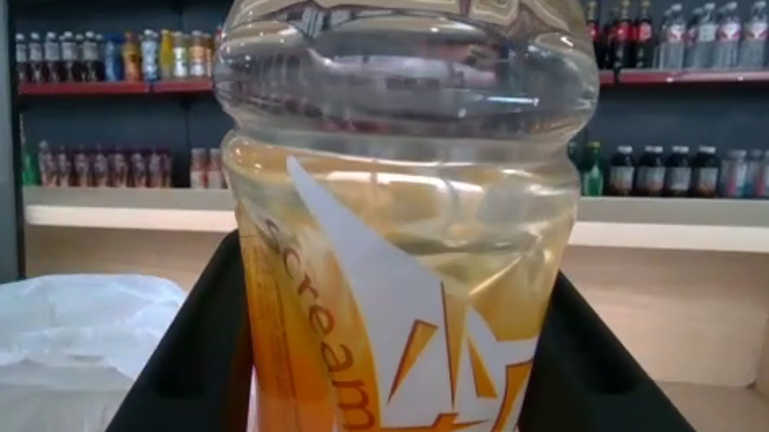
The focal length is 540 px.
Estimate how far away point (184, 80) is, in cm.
164.9
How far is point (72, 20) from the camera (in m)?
1.721
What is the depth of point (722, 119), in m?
1.585
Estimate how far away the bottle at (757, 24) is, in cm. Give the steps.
Actual size: about 19.7 cm
Edges: (750, 69), (761, 0)
Size in the image = sqrt((761 - 750)^2 + (69 - 0)^2) = 70 px
Distance from the camera = focal length * actual size / size in the image = 540 * 19.7 / 70 = 152.0 cm
